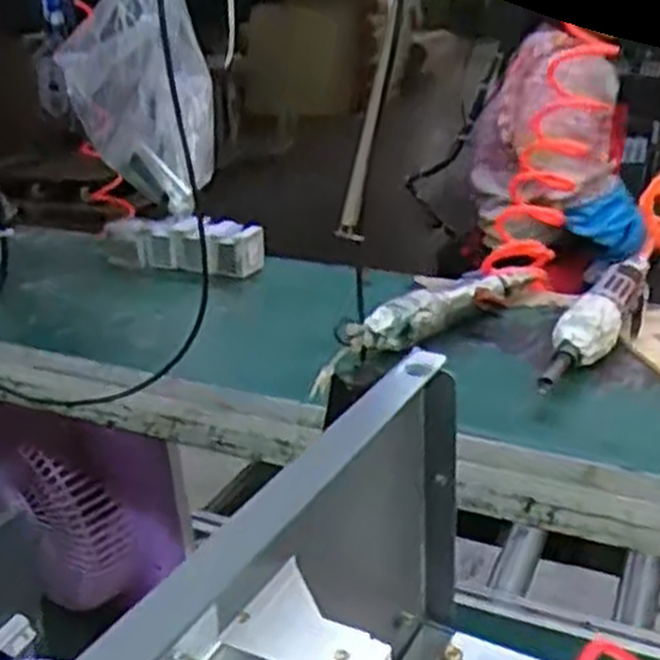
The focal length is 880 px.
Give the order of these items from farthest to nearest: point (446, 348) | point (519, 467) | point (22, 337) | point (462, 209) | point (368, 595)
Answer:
point (462, 209)
point (22, 337)
point (446, 348)
point (519, 467)
point (368, 595)

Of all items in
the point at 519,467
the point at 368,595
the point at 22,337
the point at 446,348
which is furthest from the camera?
the point at 22,337

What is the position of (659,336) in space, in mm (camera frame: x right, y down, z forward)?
(270, 5, 737)

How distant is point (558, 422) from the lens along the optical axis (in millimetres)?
622

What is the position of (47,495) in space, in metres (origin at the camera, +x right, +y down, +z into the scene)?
(-0.279, 0.164, 0.856)

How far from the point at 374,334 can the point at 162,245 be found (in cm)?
32.1

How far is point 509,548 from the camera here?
3.868 ft

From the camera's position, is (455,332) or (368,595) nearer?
(368,595)

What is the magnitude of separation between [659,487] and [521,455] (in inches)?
3.31

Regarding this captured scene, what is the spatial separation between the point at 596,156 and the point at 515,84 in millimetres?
197

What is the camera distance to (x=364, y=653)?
0.226 m

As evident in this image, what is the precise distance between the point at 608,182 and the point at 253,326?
0.968m

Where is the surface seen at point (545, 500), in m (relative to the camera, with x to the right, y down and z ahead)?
(0.142, 0.113, 0.585)

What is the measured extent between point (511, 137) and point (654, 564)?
826 mm

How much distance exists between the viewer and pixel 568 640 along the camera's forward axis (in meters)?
0.992

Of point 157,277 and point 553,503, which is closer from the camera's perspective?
point 553,503

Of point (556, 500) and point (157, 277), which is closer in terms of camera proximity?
point (556, 500)

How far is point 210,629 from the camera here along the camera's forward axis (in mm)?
223

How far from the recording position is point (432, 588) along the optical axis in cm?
37.6

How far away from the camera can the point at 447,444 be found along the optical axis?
341 mm

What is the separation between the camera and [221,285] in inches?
34.95

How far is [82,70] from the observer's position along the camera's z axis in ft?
3.076

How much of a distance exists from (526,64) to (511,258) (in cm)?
74.6
